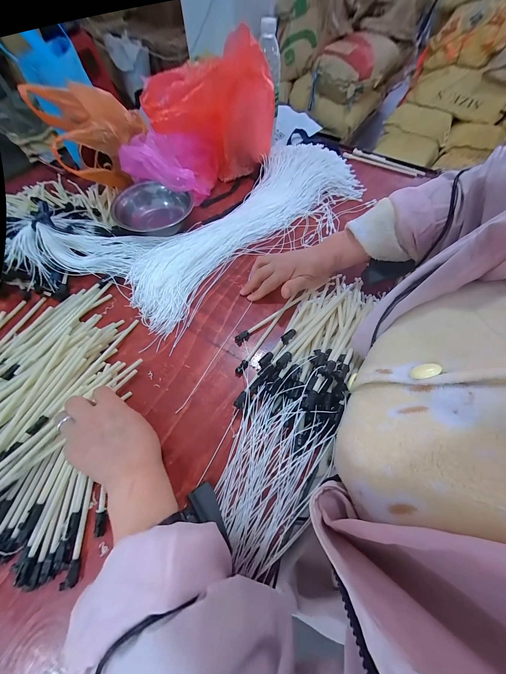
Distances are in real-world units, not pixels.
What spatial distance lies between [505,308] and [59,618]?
48.7 centimetres

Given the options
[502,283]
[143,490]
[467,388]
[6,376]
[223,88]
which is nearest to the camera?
[467,388]

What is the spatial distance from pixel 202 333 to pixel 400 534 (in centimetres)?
32.7

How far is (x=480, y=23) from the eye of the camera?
1392 mm

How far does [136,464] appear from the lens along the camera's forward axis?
9.19 inches

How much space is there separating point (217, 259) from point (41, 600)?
1.644 feet

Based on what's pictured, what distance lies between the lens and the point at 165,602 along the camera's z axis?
0.155m

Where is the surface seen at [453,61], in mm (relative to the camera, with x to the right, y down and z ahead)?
(1305, -1791, 1476)

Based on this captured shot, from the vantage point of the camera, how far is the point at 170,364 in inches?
14.10

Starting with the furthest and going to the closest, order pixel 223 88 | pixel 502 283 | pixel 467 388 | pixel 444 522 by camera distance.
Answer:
pixel 223 88 → pixel 502 283 → pixel 467 388 → pixel 444 522

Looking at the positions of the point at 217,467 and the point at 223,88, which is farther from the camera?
the point at 223,88

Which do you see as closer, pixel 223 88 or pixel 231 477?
pixel 231 477

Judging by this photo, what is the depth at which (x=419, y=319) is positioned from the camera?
22.2cm

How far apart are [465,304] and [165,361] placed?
1.204ft

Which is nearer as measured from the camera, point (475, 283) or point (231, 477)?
point (475, 283)

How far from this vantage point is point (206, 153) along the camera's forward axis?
1.804 feet

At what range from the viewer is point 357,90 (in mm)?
1649

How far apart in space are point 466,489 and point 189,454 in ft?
0.911

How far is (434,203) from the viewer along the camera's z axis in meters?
0.297

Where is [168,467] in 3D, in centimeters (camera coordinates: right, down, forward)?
(-11.0, 17.0, 29.5)

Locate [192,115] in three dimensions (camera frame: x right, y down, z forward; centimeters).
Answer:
(-13.0, -47.8, 48.9)

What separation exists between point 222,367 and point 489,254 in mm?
312

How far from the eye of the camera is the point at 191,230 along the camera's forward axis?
0.467 meters
